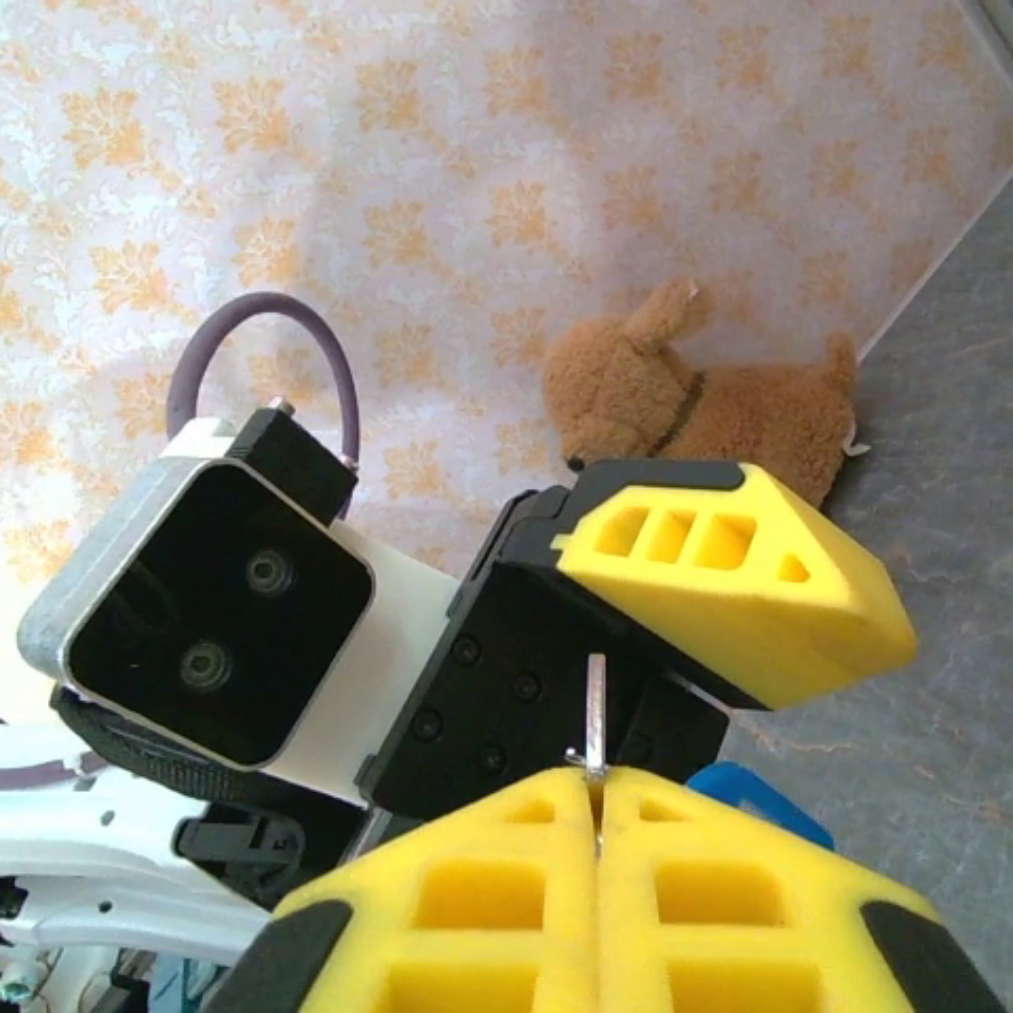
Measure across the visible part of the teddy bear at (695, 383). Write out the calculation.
Physical size: about 22.7 cm
Edge pixels: (546, 362), (853, 407)
Size in the image = sqrt((853 - 546)^2 + (407 - 362)^2) = 310 px
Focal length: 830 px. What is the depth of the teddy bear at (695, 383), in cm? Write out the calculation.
Distance = focal length * physical size / size in the image = 830 * 22.7 / 310 = 60.8 cm
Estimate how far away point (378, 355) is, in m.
0.648
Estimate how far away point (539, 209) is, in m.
0.649
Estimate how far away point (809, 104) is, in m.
0.687
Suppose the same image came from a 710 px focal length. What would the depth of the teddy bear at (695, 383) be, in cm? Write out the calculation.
Distance = focal length * physical size / size in the image = 710 * 22.7 / 310 = 52.0 cm
